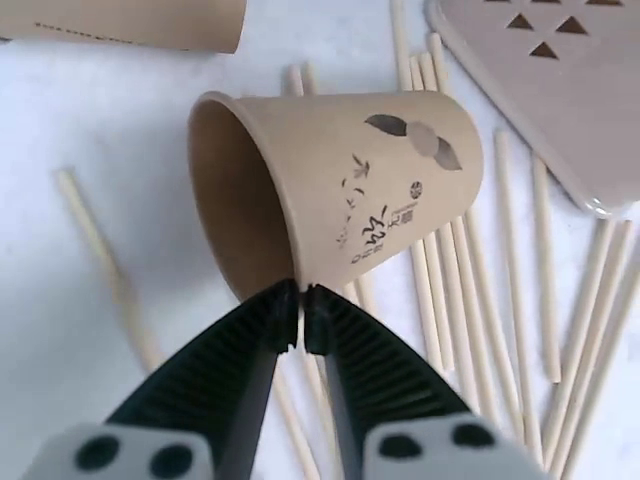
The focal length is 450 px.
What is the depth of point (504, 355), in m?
0.205
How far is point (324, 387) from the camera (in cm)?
18.4
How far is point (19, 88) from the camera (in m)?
0.182
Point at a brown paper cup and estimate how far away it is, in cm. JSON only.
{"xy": [316, 187], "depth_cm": 12.9}
